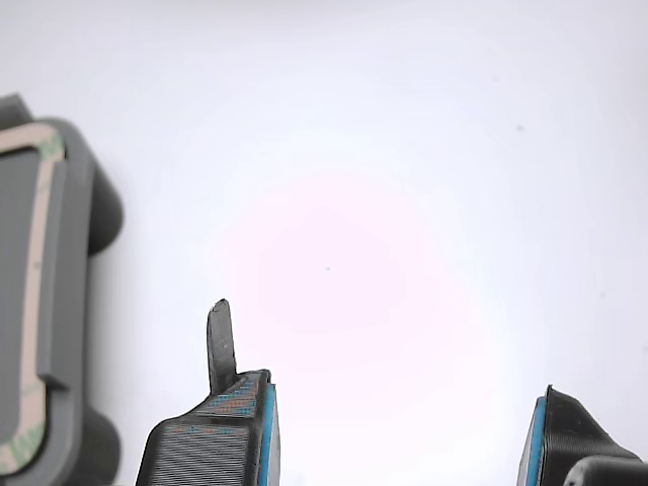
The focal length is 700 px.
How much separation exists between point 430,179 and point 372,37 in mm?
97

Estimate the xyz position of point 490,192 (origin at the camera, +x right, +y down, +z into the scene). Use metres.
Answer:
(0.074, -0.032, 0.326)

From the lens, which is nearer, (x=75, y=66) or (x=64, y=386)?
(x=64, y=386)

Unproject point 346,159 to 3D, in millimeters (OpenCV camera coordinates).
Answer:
(5, -48, 338)

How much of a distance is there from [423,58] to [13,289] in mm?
241

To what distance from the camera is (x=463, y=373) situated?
289 mm

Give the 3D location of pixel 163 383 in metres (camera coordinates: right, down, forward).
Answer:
(-0.076, 0.055, 0.296)

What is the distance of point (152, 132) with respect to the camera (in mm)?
353

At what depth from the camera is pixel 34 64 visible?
38.4cm

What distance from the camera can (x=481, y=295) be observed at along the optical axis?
11.95 inches

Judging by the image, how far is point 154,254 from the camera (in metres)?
0.32

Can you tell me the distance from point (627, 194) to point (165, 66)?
259 millimetres

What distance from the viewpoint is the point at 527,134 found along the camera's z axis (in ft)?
1.11

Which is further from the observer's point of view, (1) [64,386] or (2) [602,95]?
(2) [602,95]

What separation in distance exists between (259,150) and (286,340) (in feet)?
0.33

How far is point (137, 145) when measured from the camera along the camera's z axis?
0.35 meters

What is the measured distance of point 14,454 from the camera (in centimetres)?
21.8

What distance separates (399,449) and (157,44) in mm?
263

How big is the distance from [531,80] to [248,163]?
0.515 ft

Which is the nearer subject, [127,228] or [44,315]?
[44,315]

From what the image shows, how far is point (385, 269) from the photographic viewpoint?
31.2cm
